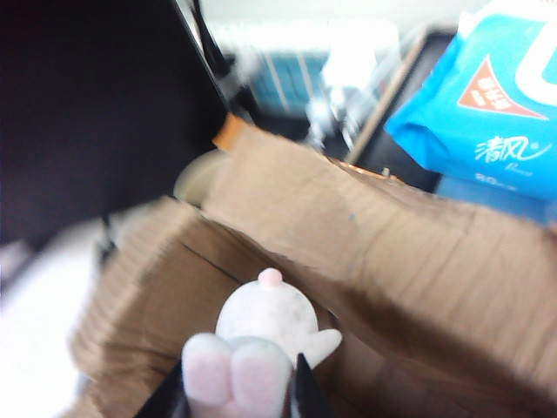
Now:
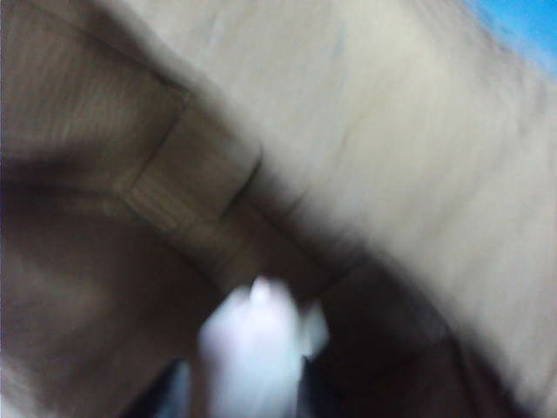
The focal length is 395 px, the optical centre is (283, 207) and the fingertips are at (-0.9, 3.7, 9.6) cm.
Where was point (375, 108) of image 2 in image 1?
[378, 238]
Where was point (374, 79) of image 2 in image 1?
[375, 227]
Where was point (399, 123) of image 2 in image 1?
[393, 241]
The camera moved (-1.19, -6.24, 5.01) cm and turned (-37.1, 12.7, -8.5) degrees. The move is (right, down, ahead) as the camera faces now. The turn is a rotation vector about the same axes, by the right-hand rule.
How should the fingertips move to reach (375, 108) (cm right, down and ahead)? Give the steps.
In image 1: (378, 238)
Lens distortion: small
Without the rotation = (378, 238) rotated by (37.1, -12.7, 8.5) degrees = (309, -32)
Shift in y = -32 - 108 = -140 px
Pixels from centre = -32 - 207 = -239 px
Depth = (focal length * move down - pixels from centre * move ahead) / shift = (395 * (-6.24) - (-239) * 5.01) / (-140) = (-2464.8 - (-1197.39)) / (-140) = -1267.41 / (-140) = 9.1 cm
Right of the camera = (x - centre x) * depth / focal length = (375 - 283) * 9.1 / 395 = 2.1 cm
Down from the camera = (y - centre y) * depth / focal length = (108 - 207) * 9.1 / 395 = -2.3 cm
Offset = (right, down, depth) - fingertips = (2.1, -2.3, 9.1) - (-0.9, 3.7, 9.6) = (3.0, -6.0, -0.5) cm
Between the fingers? no
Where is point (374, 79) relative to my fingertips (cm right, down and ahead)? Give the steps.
In image 1: (375, 227)
Lens distortion: small
Without the rotation = (375, 227) rotated by (37.1, -12.7, 8.5) degrees = (309, -48)
Shift in y = -48 - 79 = -127 px
Pixels from centre = -48 - 207 = -255 px
Depth = (focal length * move down - pixels from centre * move ahead) / shift = (395 * (-6.24) - (-255) * 5.01) / (-127) = (-2464.8 - (-1277.55)) / (-127) = -1187.25 / (-127) = 9.3 cm
Right of the camera = (x - centre x) * depth / focal length = (374 - 283) * 9.3 / 395 = 2.1 cm
Down from the camera = (y - centre y) * depth / focal length = (79 - 207) * 9.3 / 395 = -3.0 cm
Offset = (right, down, depth) - fingertips = (2.1, -3.0, 9.3) - (-0.9, 3.7, 9.6) = (3.0, -6.7, -0.3) cm
Between the fingers? no
